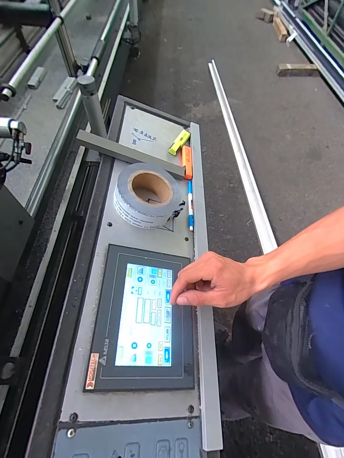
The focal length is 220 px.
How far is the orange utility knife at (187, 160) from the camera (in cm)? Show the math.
Opposite edges: (186, 145), (187, 179)
Actual size across the line of sight: about 8.9 cm
Size in pixels = sqrt((187 - 186)^2 + (179 - 145)^2) = 34 px
Distance from the camera = focal length * actual size / size in pixels = 220 * 8.9 / 34 = 57.6 cm
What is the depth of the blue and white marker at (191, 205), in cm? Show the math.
Opposite edges: (190, 180), (191, 231)
Actual size across the line of sight: about 11.9 cm
Size in pixels = sqrt((191 - 190)^2 + (231 - 180)^2) = 51 px
Distance from the camera = focal length * actual size / size in pixels = 220 * 11.9 / 51 = 51.3 cm
